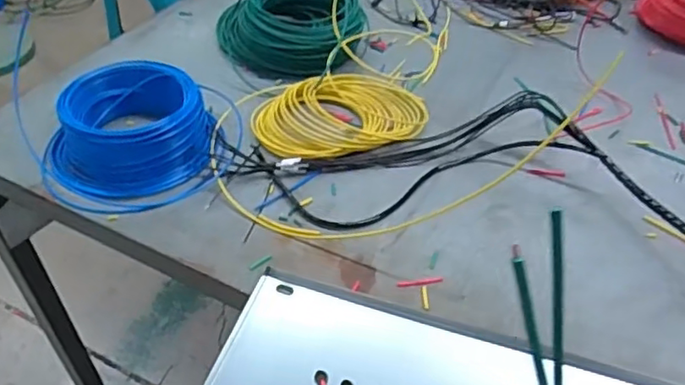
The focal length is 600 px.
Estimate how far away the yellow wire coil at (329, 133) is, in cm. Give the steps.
Edges: (251, 132), (422, 99)
True span: about 23.4 cm
Apparent span = sqrt((422 - 251)^2 + (132 - 99)^2) = 174 px
Distance from the camera = focal length * true span / apparent span = 600 * 23.4 / 174 = 80.7 cm
